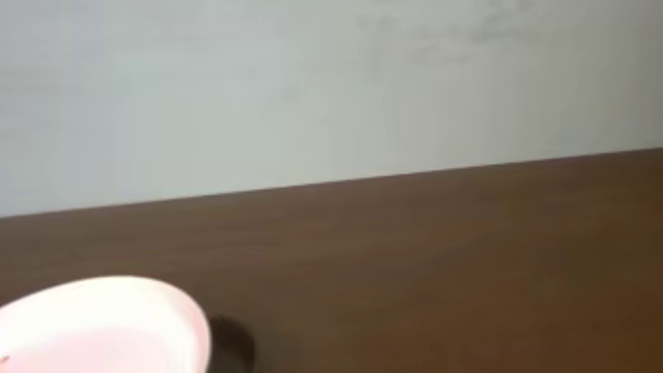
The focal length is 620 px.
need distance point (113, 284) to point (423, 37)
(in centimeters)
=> About 34.1 cm.
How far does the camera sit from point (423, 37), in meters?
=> About 0.579 m.
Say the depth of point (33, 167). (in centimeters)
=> About 66.8 cm.
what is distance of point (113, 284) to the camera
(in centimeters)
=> About 44.0 cm.
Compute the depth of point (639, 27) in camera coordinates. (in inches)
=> About 21.9 in.
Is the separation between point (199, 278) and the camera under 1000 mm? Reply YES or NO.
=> YES.
